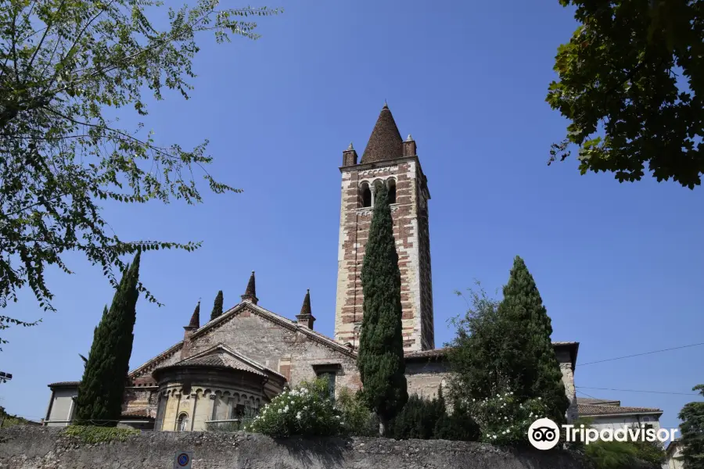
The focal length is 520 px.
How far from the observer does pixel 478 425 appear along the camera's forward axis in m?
18.1

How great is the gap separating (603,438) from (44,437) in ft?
62.9

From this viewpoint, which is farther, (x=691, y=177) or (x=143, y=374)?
(x=143, y=374)

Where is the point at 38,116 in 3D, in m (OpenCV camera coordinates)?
(-5.36, -2.02, 8.97)

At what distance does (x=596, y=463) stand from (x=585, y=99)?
14.7 metres

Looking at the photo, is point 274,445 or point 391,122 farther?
point 391,122

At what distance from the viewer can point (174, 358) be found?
28.9 meters

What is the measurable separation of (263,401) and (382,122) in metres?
25.9

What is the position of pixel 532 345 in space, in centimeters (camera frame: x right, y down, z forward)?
(685, 424, 1991)

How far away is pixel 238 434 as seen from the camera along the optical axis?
15867 millimetres

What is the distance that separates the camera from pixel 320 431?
15953mm

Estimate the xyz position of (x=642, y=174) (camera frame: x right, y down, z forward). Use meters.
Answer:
(3.23, -0.67, 5.82)

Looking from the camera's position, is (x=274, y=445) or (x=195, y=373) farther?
(x=195, y=373)

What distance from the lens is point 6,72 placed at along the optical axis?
8242mm

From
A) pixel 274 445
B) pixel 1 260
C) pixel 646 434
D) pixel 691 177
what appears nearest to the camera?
pixel 691 177

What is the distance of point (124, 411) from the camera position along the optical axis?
26.8 m

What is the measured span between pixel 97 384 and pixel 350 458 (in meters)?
12.8

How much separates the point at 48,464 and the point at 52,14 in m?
14.5

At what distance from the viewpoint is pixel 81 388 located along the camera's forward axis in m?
22.3

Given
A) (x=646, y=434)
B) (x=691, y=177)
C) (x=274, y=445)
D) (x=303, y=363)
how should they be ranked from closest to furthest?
(x=691, y=177) → (x=274, y=445) → (x=646, y=434) → (x=303, y=363)

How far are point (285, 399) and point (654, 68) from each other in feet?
45.7

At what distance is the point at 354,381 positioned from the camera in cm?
2570

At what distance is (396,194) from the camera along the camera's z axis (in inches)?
1462
